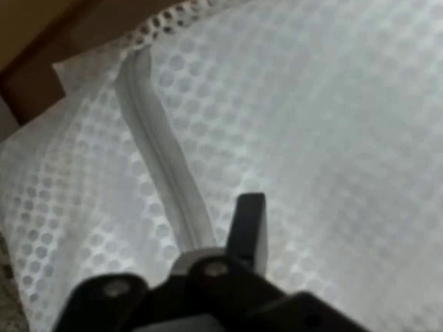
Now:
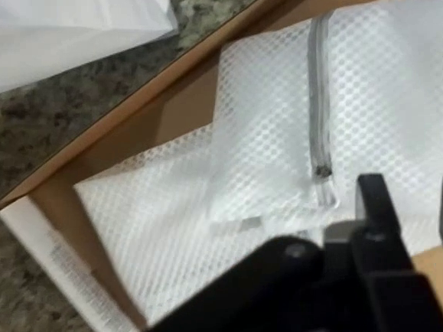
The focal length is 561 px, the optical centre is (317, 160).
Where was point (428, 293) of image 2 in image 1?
on the gripper
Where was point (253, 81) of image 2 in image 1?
out of view
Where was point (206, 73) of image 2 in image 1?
out of view
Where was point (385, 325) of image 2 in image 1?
on the gripper
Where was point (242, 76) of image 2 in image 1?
out of view
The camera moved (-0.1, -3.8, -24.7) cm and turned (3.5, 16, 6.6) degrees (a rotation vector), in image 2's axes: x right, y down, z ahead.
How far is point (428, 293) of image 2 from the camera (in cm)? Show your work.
Same point in image 1: it moves with the camera, so can't triangulate
Estimated depth ~ 10.0 cm
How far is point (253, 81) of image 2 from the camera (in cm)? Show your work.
Same point in image 1: out of view, so can't triangulate
Estimated depth ~ 39.2 cm
